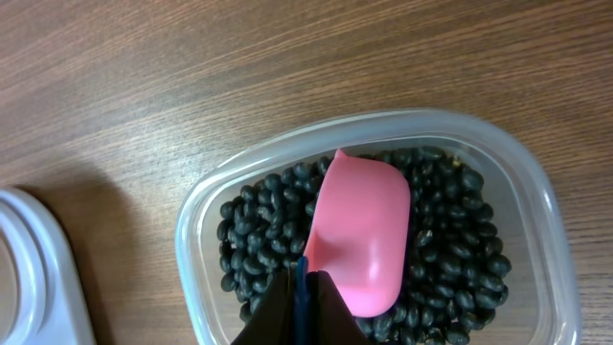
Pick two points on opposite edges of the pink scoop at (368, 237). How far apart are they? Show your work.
Actual size ≈ 4.0 cm
Edge pixels: (312, 223), (404, 247)
Size in the image = √((404 − 312)² + (247 − 223)²) = 95 px
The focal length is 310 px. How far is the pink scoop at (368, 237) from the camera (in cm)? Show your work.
Depth = focal length × actual size ÷ size in the image = 310 × 4.0 ÷ 95 = 13.1 cm
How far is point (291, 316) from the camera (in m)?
0.073
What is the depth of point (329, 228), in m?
0.127
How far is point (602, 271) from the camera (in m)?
0.161
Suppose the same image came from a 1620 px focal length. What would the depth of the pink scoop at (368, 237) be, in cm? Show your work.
Depth = focal length × actual size ÷ size in the image = 1620 × 4.0 ÷ 95 = 68.2 cm
